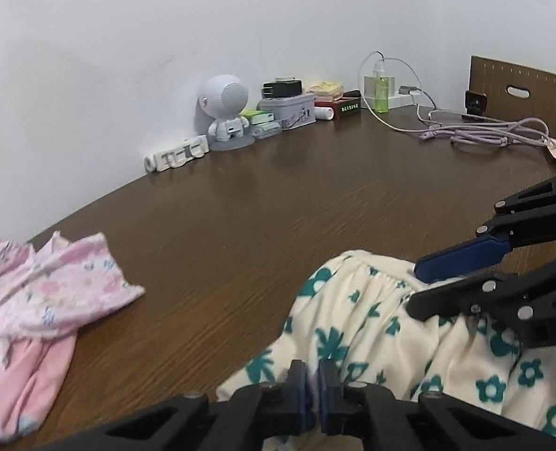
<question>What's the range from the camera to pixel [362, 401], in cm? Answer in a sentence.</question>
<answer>Pixel [362, 401] is at a depth of 9.3 centimeters.</answer>
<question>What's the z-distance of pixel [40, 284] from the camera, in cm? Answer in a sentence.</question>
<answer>Pixel [40, 284] lies at roughly 21.2 centimeters from the camera.</answer>
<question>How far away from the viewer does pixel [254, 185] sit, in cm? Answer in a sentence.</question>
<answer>Pixel [254, 185] lies at roughly 42.4 centimeters from the camera.</answer>
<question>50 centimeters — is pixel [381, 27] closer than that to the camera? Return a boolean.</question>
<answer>False</answer>
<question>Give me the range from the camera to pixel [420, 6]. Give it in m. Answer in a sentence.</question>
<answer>The estimated depth of pixel [420, 6] from the camera is 1.105 meters.</answer>
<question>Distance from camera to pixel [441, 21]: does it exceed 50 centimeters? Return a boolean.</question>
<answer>True</answer>
